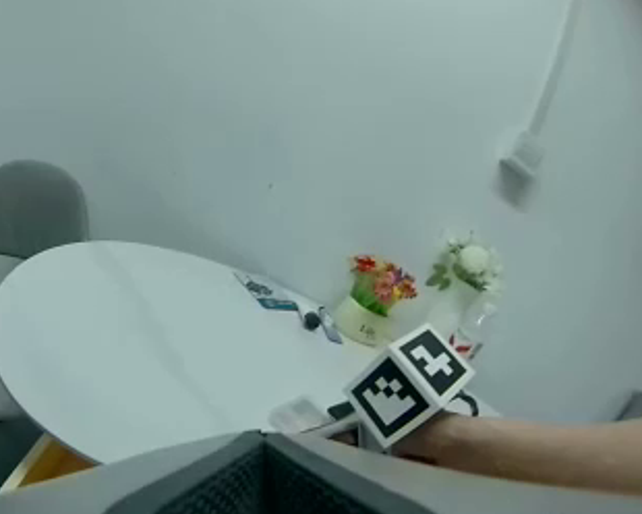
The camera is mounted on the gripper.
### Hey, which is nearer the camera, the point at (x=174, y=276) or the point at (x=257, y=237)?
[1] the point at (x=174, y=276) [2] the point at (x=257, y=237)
[1]

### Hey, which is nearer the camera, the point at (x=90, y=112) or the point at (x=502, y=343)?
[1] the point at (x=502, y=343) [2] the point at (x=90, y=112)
[2]

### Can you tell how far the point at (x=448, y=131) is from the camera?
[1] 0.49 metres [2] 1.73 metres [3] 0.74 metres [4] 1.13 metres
[3]

